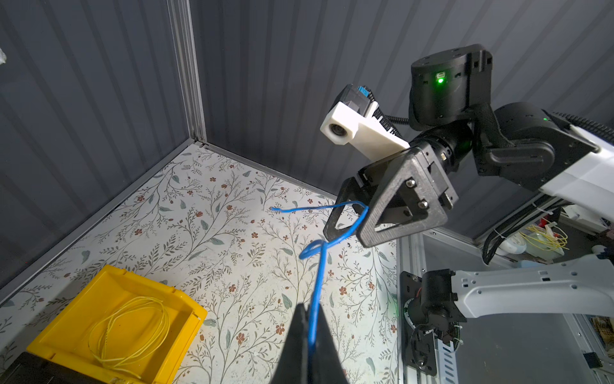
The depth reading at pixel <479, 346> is 504 mm.
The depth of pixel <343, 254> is 572 mm.
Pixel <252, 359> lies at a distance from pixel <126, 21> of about 664 mm.
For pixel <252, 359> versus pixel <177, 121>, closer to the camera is pixel <252, 359>.
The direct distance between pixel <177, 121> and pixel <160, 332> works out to 542 mm.
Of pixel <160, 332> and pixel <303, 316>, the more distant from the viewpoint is pixel <160, 332>.
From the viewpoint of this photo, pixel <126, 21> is 434 mm away.
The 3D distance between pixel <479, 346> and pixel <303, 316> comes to 654 mm.
